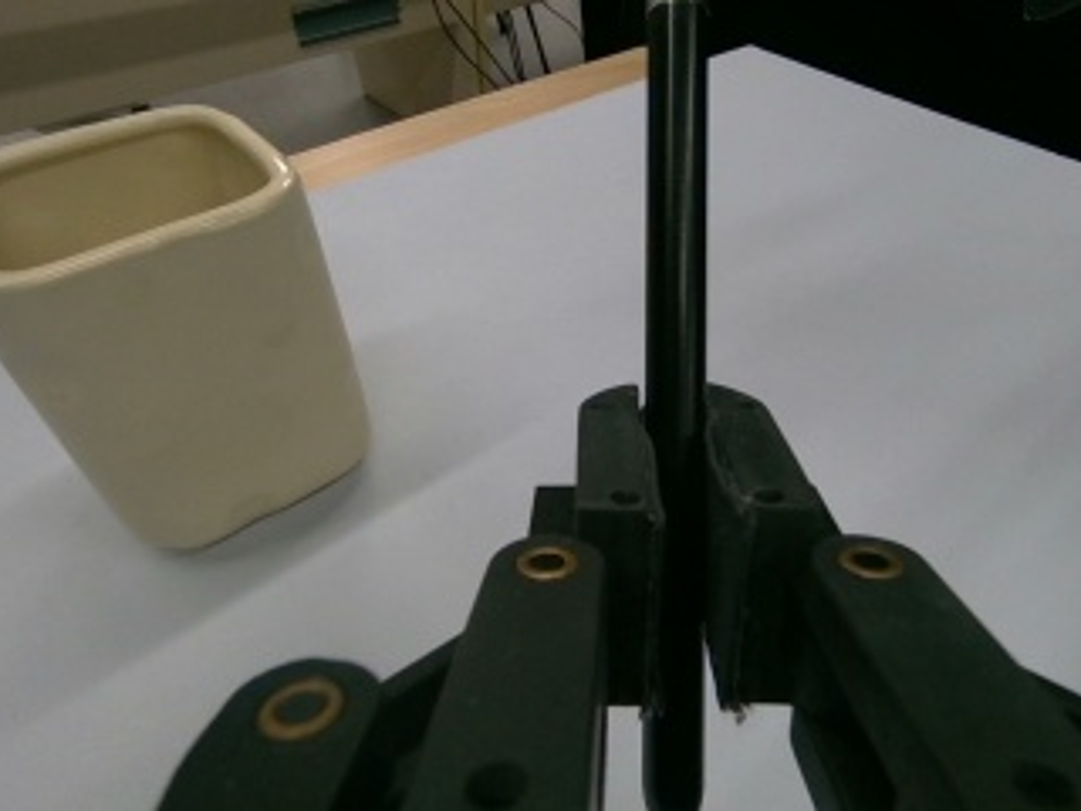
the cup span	5.0in.
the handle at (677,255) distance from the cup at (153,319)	6.0in.
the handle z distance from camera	3.0in.
